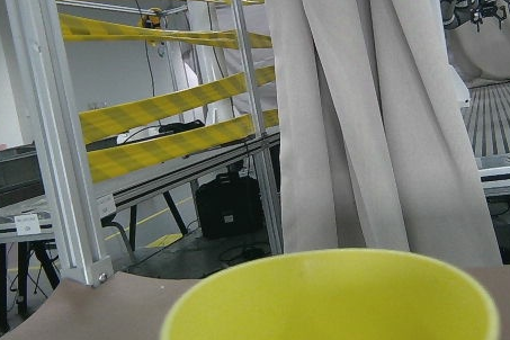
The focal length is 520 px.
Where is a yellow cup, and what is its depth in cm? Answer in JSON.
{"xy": [340, 321], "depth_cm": 16.1}
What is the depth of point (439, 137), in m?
0.871
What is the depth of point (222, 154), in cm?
193.9
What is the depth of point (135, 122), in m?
1.576
